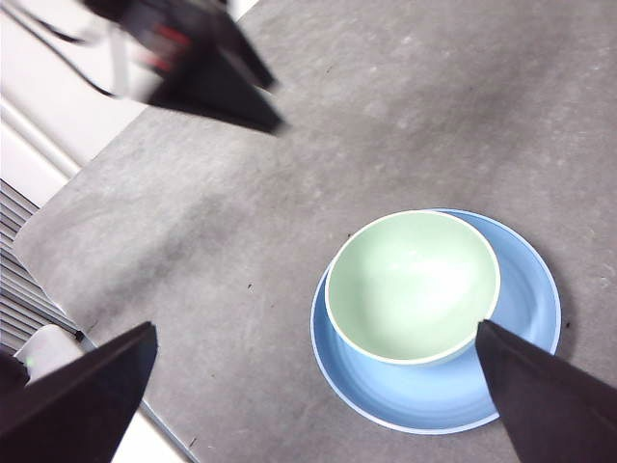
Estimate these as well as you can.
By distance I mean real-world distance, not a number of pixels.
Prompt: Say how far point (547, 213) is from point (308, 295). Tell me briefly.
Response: Around 23.3cm.

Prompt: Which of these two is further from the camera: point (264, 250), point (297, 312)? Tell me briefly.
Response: I think point (264, 250).

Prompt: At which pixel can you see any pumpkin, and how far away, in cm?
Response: I can't find the pumpkin in this picture.

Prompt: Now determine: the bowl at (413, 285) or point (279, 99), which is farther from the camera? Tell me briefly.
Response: That would be point (279, 99).

